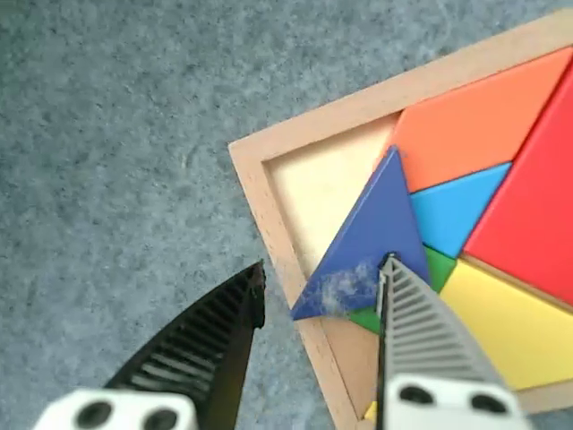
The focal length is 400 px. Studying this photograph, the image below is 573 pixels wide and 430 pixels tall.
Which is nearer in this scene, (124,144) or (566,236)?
(566,236)

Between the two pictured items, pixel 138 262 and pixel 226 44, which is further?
pixel 138 262

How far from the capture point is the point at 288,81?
13.6 cm

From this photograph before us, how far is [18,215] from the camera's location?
0.167 metres

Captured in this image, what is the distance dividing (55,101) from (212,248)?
3.17 inches

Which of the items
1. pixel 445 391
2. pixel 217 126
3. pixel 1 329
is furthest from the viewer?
pixel 1 329

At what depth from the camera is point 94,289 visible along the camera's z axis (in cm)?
16.7

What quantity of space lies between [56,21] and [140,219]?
76mm

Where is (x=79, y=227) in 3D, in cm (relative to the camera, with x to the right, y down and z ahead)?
(-8.3, 0.5, 16.3)

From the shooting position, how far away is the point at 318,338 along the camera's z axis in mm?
146

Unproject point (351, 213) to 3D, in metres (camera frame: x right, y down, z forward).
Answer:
(0.021, -0.001, 0.129)

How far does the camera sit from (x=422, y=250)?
12.6cm

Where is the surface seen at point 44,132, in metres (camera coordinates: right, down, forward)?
(-0.093, -0.032, 0.157)

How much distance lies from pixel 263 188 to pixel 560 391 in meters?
0.120

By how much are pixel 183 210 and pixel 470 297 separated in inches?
4.13

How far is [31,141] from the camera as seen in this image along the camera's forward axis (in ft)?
0.520

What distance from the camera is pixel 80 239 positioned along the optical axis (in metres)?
0.164

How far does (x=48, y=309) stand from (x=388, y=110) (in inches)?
6.28

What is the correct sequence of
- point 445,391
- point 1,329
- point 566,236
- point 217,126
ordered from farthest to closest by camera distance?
point 1,329 → point 217,126 → point 566,236 → point 445,391

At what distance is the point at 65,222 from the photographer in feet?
0.536

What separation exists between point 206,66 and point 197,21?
14 mm

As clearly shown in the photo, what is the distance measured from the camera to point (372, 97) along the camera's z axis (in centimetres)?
12.4

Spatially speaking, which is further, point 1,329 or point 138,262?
point 1,329
